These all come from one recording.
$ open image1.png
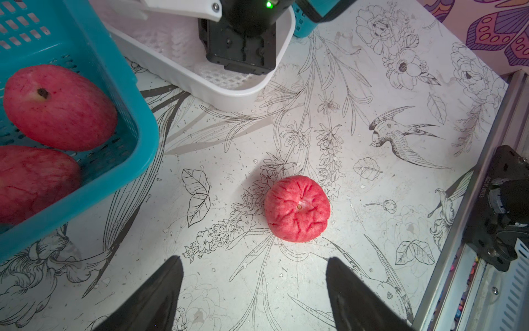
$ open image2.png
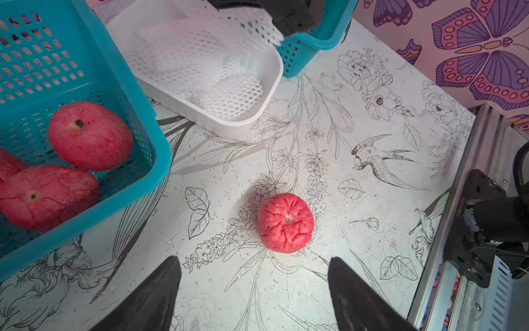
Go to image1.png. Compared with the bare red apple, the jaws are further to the right in the image.
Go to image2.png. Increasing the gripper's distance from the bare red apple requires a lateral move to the right.
